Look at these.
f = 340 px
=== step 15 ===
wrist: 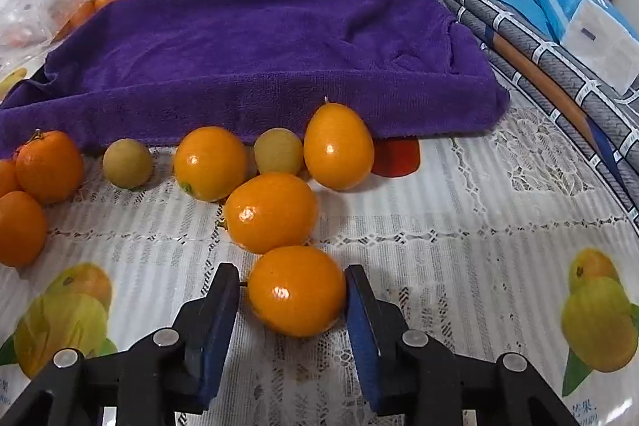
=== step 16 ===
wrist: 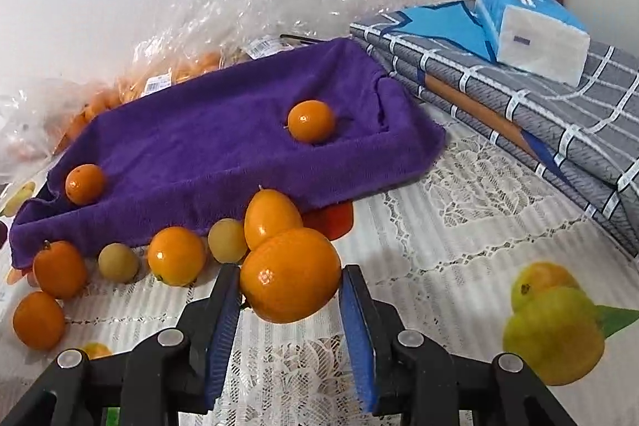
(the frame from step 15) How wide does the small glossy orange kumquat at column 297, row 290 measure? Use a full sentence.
In reality, the small glossy orange kumquat at column 297, row 290 is 0.032 m wide.
